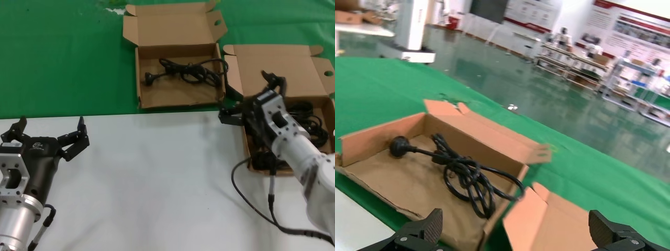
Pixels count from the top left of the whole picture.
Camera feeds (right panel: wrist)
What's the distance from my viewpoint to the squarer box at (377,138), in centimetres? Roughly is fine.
Roughly 34 centimetres.

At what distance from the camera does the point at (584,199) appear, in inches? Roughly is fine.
Roughly 17 inches.

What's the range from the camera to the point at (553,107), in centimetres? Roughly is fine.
Roughly 396 centimetres.

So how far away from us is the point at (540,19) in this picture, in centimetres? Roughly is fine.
Its depth is about 617 centimetres.

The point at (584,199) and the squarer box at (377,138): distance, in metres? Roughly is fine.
Around 0.42 metres, point to point.

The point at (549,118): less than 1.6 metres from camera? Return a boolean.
False

